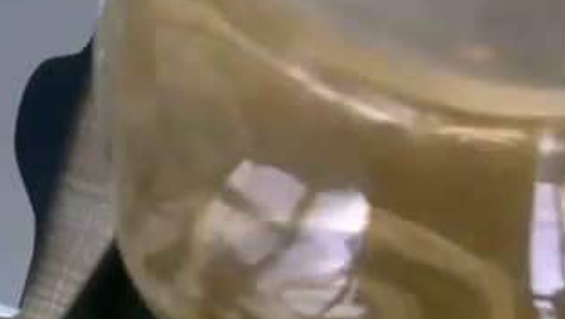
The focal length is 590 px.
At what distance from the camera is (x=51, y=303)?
0.534ft

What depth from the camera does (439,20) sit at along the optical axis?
184 mm

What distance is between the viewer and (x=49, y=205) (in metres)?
0.17

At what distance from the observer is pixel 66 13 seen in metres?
0.17

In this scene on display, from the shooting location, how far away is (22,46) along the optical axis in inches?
6.07

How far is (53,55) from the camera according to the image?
0.552 feet

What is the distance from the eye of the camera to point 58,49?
170 mm

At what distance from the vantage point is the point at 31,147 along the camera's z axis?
162mm
